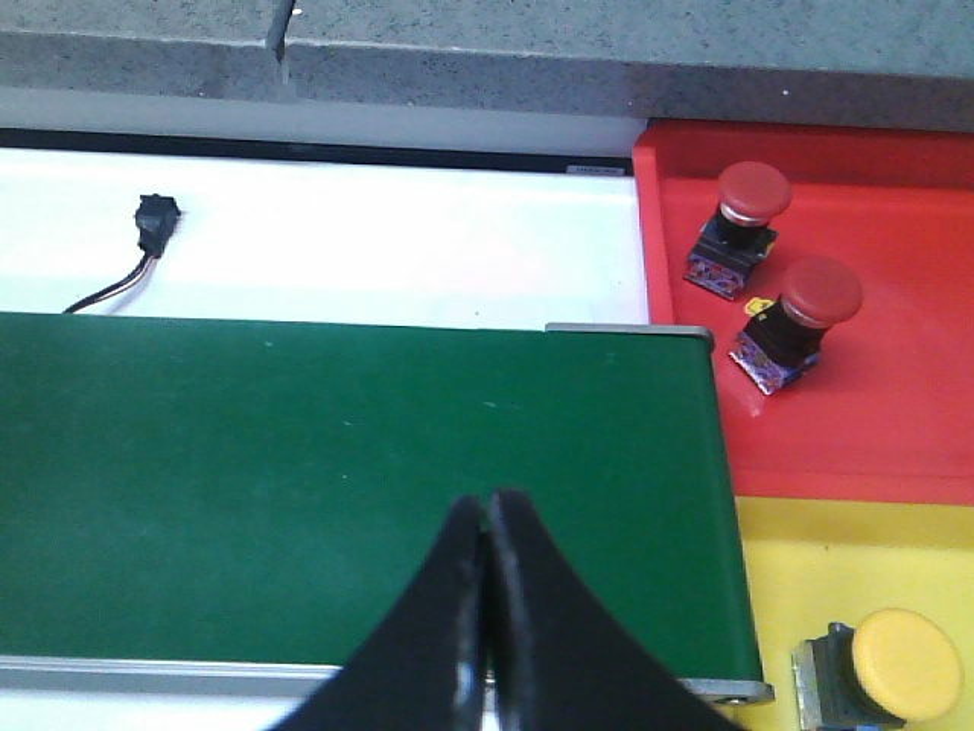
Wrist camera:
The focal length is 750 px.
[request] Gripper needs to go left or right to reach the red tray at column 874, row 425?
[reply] right
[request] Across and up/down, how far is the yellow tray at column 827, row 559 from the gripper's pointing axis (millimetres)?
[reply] right: 161 millimetres / down: 152 millimetres
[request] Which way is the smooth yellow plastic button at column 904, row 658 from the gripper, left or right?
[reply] right
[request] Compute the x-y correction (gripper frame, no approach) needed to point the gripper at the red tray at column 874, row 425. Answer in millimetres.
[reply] right: 204 millimetres / down: 109 millimetres
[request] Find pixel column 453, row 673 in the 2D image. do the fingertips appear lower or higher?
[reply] higher
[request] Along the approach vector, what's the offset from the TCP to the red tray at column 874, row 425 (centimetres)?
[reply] ~26.6 centimetres
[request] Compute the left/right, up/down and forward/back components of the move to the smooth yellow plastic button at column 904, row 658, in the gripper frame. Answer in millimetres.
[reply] right: 146 millimetres / down: 126 millimetres / forward: 115 millimetres
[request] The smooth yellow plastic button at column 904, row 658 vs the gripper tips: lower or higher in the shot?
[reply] lower
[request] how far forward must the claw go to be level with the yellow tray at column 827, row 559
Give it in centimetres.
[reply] ~20.9 centimetres
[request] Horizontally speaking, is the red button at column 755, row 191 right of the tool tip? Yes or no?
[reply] yes
